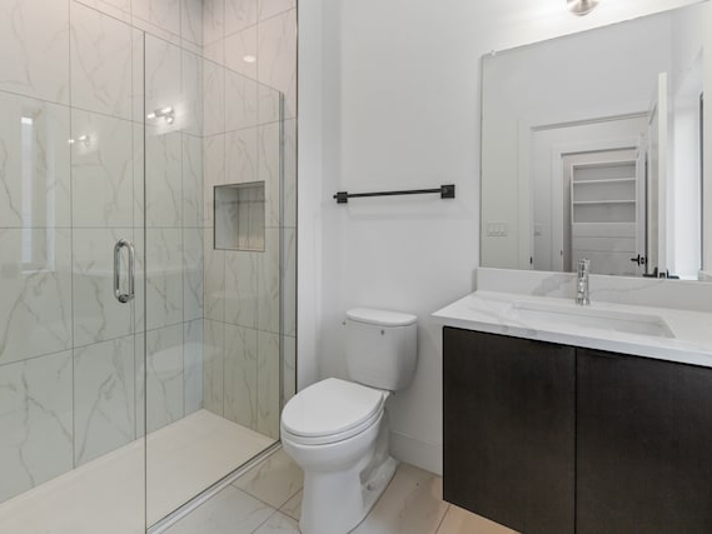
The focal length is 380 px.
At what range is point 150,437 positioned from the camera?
201 cm

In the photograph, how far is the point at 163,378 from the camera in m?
2.10

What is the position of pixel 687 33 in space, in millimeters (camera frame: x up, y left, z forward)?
(813, -1151, 1365)

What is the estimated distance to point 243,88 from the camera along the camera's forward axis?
211 centimetres

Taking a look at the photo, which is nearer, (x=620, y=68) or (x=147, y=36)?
(x=620, y=68)

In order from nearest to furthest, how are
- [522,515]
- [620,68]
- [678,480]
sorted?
1. [678,480]
2. [522,515]
3. [620,68]

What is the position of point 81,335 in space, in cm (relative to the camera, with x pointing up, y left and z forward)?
(-34, 135, 186)

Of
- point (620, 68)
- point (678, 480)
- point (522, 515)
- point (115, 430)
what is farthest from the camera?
point (115, 430)

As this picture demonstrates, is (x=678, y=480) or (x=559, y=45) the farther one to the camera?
(x=559, y=45)

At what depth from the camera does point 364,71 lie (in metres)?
1.99

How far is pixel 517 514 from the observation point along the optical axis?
3.72ft

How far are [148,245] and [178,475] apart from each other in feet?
3.81

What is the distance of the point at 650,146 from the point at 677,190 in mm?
185

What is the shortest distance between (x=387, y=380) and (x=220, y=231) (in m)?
1.28

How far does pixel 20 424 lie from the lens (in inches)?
64.7

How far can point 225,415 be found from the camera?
2231mm

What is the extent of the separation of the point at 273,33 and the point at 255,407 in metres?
2.13

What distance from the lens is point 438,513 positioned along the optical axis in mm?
1577

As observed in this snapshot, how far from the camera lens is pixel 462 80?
5.70 ft

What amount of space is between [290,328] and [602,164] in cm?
163

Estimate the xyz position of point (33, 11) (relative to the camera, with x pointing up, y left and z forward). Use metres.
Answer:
(1.13, 1.43, 1.66)

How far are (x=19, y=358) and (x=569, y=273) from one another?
7.76 feet

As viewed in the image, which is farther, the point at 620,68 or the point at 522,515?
the point at 620,68
